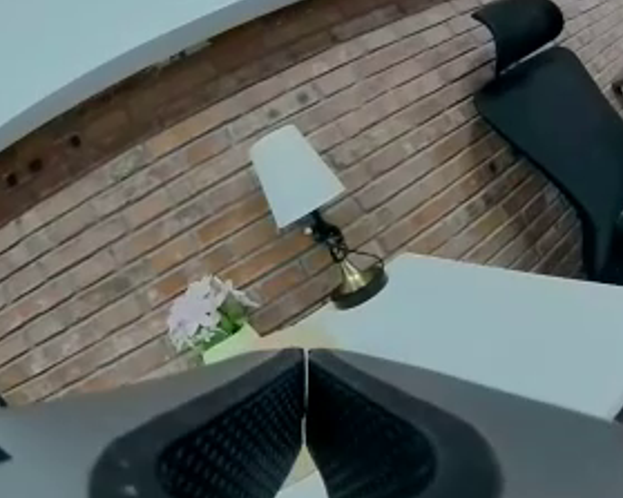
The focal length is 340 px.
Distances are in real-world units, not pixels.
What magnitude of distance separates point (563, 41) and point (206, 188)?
135.2cm

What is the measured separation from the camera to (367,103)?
2.631ft

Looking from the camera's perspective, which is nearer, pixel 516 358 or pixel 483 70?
pixel 516 358

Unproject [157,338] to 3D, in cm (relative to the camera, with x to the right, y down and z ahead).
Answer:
(-35.1, 21.4, 74.0)

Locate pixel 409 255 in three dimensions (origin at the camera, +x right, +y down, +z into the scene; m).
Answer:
(0.226, 0.018, 0.768)

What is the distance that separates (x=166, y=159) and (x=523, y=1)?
3.470ft

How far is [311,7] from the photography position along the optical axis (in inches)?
29.81

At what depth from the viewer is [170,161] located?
0.722 metres

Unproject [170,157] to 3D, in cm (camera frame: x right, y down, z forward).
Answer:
(-32.7, -20.6, 72.2)

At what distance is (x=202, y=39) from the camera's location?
2.189 ft

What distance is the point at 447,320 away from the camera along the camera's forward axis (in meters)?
0.462

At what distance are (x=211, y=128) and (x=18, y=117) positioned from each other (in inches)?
16.90

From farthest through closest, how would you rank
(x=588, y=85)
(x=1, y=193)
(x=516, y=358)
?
(x=588, y=85)
(x=1, y=193)
(x=516, y=358)

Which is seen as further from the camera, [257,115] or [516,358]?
[257,115]

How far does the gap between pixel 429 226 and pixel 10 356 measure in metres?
1.119

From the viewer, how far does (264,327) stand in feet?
2.574

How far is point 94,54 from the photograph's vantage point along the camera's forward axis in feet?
1.776

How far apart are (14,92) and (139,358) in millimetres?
652

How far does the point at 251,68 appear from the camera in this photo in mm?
741

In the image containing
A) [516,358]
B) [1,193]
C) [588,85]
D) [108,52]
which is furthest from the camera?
[588,85]

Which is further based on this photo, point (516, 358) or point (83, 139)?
point (83, 139)

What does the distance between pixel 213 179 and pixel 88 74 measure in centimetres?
35.6

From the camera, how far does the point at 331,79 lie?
78.1 cm
